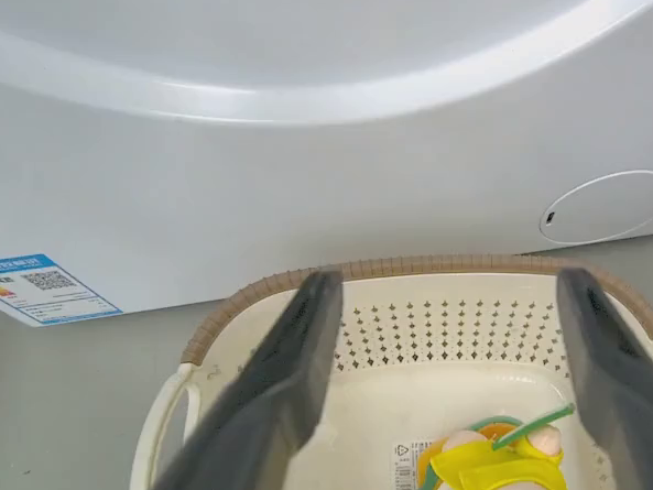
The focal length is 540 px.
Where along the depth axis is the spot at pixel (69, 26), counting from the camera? 28.7 centimetres
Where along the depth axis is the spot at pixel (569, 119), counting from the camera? 31.5 centimetres
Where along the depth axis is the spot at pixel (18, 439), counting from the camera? 51.7 centimetres
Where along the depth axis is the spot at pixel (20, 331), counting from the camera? 56.6 centimetres
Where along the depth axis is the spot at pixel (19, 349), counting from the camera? 55.8 centimetres
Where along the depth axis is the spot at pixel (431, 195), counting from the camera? 38.2 centimetres
